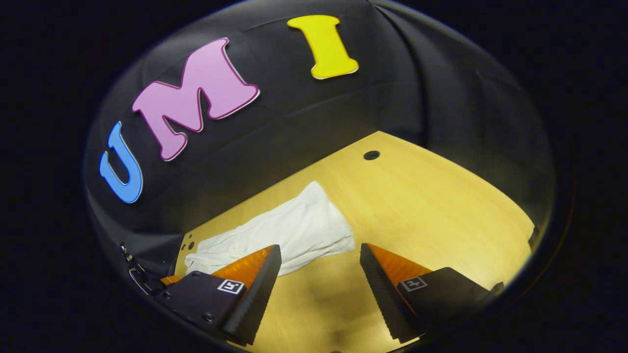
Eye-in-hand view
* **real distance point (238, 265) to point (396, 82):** 0.716m.
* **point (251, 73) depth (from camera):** 0.286m.
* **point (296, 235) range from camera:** 0.330m.
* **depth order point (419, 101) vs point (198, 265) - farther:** Point (419, 101).
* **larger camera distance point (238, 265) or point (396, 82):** Point (396, 82).
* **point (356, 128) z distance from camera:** 0.554m.
